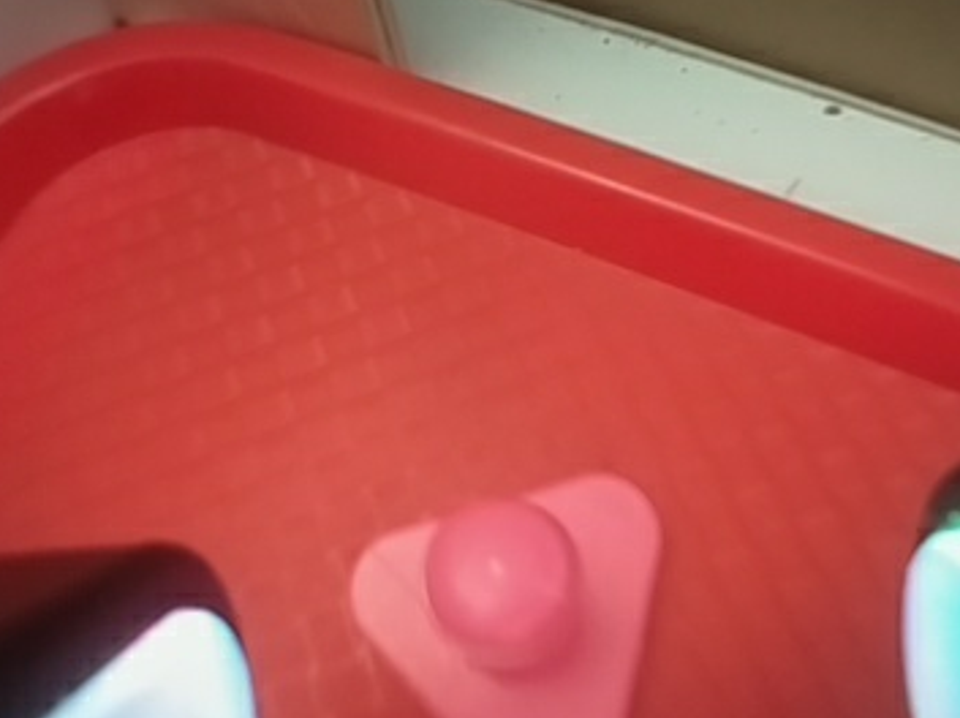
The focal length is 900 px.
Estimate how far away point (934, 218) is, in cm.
18.9
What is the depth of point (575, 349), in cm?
16.9
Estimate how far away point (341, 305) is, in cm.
17.2
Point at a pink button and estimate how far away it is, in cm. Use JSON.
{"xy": [504, 564], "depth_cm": 10.0}
